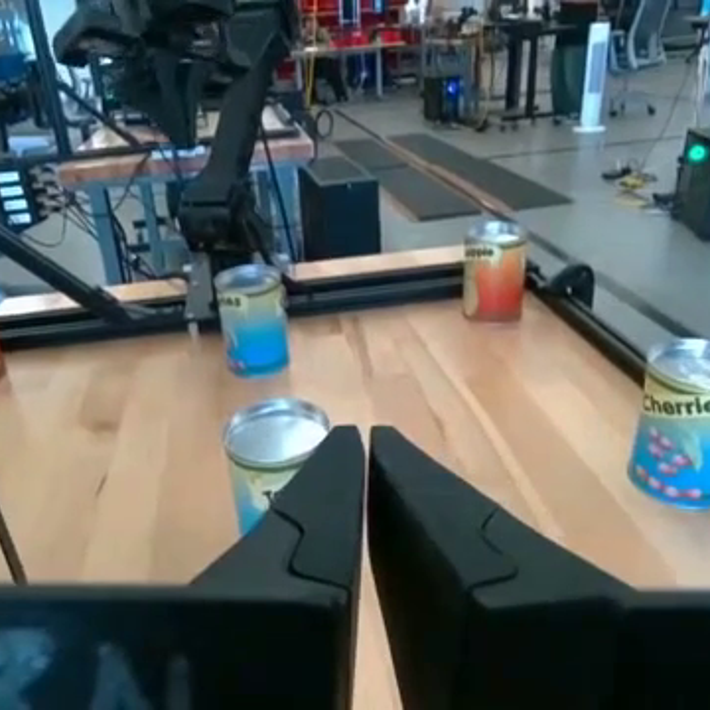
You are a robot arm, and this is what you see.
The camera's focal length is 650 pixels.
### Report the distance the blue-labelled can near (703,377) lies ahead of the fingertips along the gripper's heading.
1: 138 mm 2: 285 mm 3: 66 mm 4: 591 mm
2

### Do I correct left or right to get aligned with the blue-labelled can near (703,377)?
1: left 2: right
2

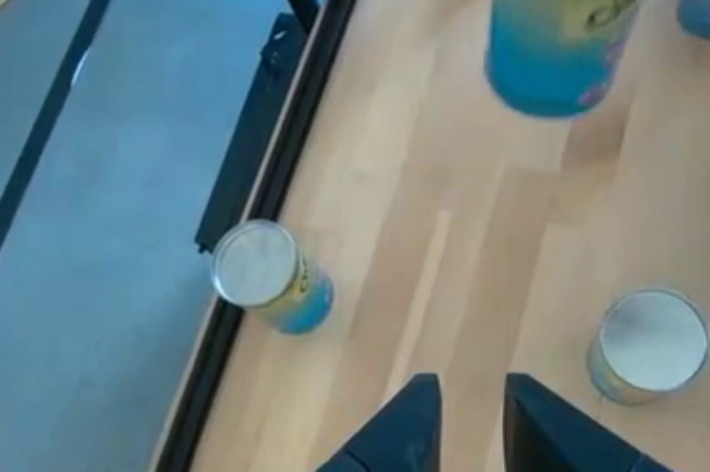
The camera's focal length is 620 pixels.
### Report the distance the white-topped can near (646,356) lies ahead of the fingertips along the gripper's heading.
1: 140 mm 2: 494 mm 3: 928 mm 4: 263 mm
4

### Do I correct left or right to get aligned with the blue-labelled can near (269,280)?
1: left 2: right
1

